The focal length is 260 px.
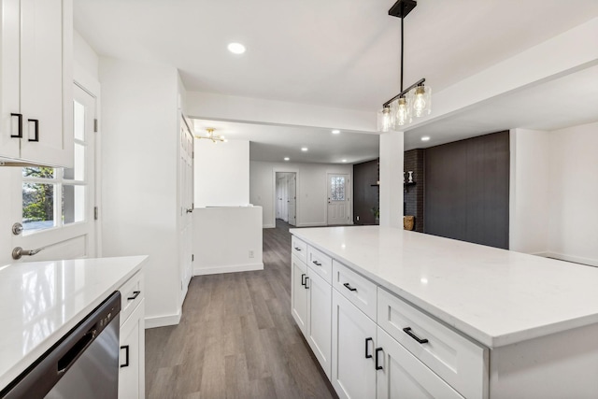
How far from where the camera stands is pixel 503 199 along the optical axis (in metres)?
5.00

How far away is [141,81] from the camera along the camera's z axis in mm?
2291

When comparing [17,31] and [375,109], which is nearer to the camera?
[17,31]

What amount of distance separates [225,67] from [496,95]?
2.48 m

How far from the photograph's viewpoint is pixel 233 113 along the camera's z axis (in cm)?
307

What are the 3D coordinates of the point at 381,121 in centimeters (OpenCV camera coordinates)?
(66, -63, 208)

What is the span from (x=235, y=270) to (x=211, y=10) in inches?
133

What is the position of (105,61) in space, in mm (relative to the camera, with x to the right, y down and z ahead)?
(-1650, -1177, 2203)

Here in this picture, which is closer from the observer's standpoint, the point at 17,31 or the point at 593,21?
the point at 17,31

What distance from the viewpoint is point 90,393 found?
0.77 metres

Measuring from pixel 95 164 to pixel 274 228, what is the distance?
22.2ft

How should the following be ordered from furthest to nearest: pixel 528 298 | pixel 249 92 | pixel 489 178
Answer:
pixel 489 178 > pixel 249 92 > pixel 528 298

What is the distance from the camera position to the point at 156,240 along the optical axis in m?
2.35

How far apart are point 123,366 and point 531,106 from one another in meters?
4.96

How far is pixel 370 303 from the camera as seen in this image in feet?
3.70

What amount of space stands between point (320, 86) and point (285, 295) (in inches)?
95.4

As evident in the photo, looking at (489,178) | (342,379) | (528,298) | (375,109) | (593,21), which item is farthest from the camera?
(489,178)

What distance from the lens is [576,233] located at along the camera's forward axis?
4590mm

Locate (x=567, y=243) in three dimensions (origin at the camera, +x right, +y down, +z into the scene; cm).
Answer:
(492, 80, 474)

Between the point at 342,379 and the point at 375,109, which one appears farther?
the point at 375,109

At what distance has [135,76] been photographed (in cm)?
228

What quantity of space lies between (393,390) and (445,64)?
2541mm

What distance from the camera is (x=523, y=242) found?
15.8ft
